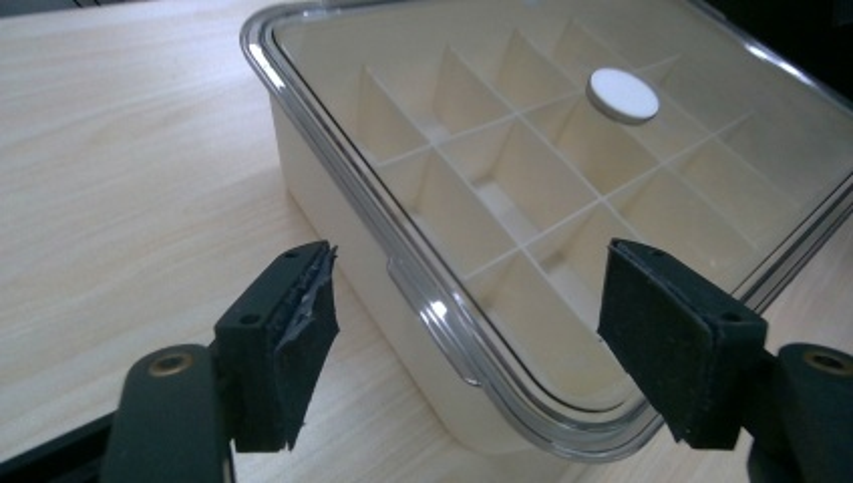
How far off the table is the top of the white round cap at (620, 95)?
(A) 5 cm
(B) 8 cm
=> (B) 8 cm
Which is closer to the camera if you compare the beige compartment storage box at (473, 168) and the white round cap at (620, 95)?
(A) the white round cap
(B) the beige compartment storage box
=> (A) the white round cap
